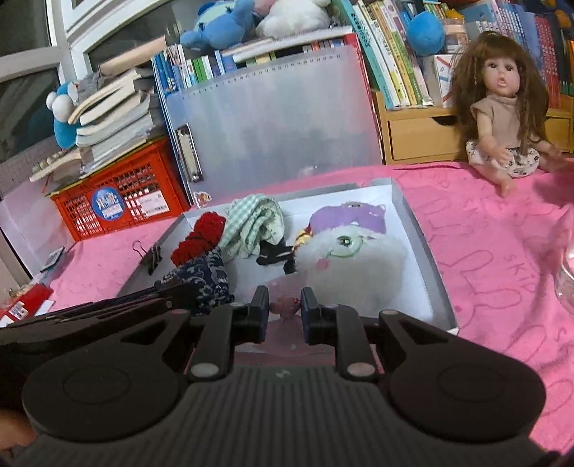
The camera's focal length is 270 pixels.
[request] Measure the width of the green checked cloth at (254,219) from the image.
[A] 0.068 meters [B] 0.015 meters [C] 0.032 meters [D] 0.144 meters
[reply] A
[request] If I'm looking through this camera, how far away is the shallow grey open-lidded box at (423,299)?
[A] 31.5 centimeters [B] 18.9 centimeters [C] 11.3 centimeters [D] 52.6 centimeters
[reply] B
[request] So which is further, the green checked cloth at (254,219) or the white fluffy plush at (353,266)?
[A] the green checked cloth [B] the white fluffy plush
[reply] A
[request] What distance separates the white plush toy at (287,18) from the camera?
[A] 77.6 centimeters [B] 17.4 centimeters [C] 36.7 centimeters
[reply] C
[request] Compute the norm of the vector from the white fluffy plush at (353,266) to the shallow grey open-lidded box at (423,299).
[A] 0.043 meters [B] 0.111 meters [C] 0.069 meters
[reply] C
